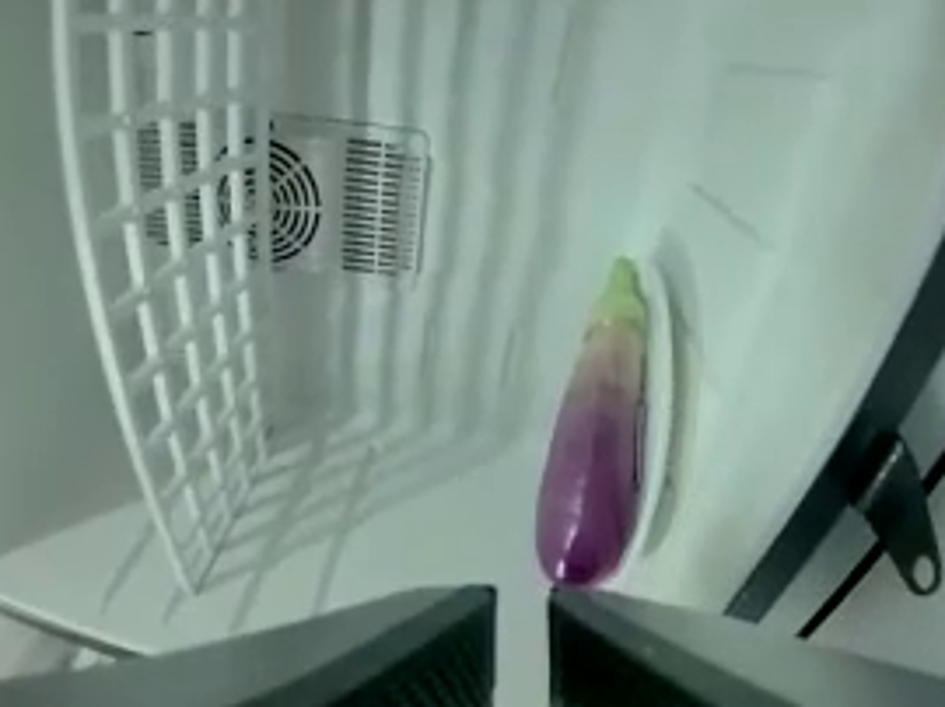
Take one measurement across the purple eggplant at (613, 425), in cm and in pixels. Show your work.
Real size: about 5.3 cm
Edge pixels: (557, 414), (646, 432)
Size in the image = sqrt((646 - 557)^2 + (432 - 414)^2) = 91 px
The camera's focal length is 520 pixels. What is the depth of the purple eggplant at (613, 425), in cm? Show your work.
Depth = focal length * real size / size in the image = 520 * 5.3 / 91 = 30.3 cm
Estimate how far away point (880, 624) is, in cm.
19.1
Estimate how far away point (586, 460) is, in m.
0.288
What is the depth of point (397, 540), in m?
0.370
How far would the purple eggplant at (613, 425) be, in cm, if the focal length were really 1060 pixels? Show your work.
Depth = focal length * real size / size in the image = 1060 * 5.3 / 91 = 61.7 cm
